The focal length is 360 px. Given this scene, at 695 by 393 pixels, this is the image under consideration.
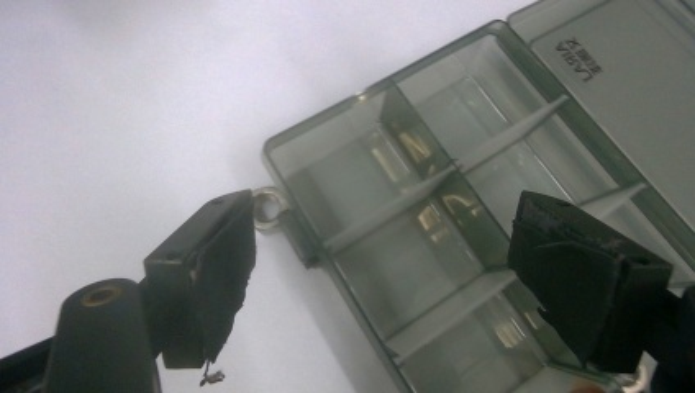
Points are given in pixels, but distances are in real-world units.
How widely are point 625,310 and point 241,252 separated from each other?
8.0 centimetres

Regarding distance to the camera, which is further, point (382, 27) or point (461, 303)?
point (382, 27)

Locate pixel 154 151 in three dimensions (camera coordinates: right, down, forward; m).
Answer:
(-0.103, -0.024, 0.190)

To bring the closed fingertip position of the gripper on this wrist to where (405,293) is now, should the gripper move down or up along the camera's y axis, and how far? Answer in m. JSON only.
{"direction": "down", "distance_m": 0.041}

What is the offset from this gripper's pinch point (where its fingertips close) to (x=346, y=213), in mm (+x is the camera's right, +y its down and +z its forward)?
(-9, 2, 69)

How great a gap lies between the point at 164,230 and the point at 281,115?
8.5 centimetres

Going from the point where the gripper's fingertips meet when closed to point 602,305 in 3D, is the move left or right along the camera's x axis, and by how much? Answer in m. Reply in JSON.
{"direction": "right", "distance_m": 0.039}

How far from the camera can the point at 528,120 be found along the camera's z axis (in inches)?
6.09

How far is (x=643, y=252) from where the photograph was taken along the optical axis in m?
0.065

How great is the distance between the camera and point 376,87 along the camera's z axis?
15.9 centimetres

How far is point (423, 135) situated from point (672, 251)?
0.385 feet

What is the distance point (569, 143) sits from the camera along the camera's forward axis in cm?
18.8

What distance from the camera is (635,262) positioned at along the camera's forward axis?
2.45 inches

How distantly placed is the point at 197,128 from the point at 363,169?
0.093m

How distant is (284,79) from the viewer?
20.3 centimetres

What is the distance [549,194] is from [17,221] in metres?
0.274

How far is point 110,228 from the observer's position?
0.586 feet

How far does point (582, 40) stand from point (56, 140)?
0.289 metres

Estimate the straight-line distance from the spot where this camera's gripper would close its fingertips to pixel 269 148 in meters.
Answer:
0.062

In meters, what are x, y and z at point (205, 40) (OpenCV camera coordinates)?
(-0.083, -0.092, 0.209)

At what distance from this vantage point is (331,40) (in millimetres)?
211

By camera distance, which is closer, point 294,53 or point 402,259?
point 402,259

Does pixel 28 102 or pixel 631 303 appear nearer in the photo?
pixel 631 303

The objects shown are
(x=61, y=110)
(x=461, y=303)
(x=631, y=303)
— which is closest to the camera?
(x=631, y=303)

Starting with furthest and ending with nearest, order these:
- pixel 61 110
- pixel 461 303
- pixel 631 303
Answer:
pixel 61 110 → pixel 461 303 → pixel 631 303

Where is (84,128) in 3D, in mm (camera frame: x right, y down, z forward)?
(-143, -37, 192)

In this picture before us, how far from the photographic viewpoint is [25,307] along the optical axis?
168 millimetres
